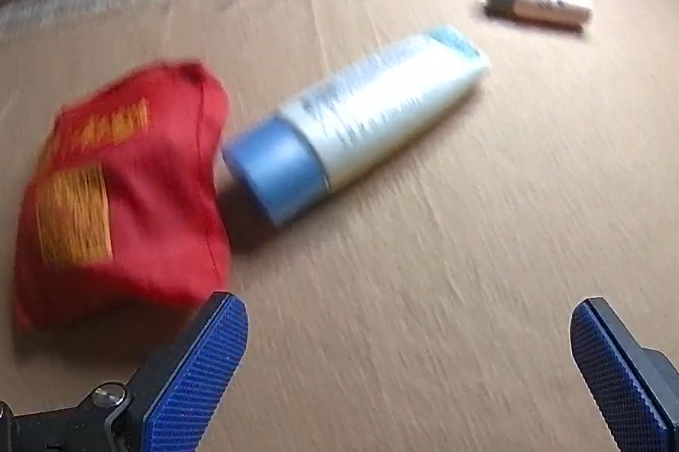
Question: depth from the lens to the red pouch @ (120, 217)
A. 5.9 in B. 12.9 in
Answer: A. 5.9 in

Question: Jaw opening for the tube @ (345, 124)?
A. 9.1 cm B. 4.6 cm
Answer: B. 4.6 cm

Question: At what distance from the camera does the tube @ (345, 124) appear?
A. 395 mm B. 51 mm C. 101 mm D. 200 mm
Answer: D. 200 mm

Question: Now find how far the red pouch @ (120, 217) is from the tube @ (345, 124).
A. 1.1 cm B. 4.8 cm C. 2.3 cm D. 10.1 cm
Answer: D. 10.1 cm

